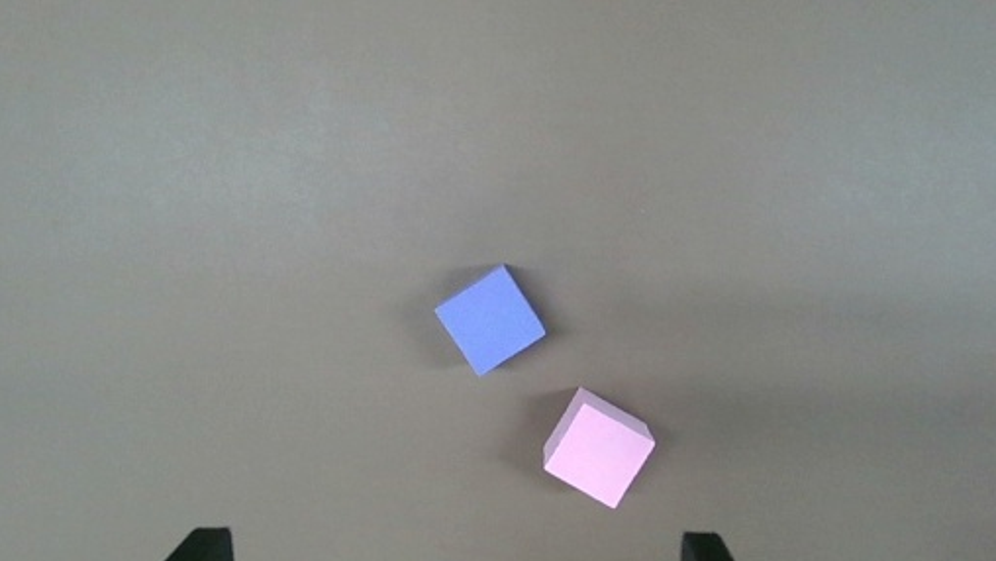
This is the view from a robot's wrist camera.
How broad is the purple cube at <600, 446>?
69 millimeters
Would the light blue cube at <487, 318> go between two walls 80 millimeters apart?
yes
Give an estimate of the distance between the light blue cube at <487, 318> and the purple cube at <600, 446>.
129 millimeters
